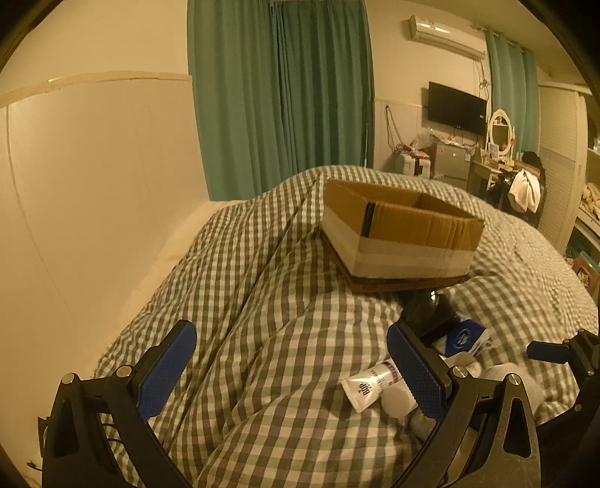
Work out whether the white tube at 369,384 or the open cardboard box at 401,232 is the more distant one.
I think the open cardboard box.
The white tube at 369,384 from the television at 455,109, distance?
Roughly 102.4 inches.
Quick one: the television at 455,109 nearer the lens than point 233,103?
No.
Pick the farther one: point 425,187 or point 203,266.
The more distant is point 425,187.
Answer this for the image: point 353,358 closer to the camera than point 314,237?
Yes.
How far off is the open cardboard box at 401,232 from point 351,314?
Just about 4.2 inches.
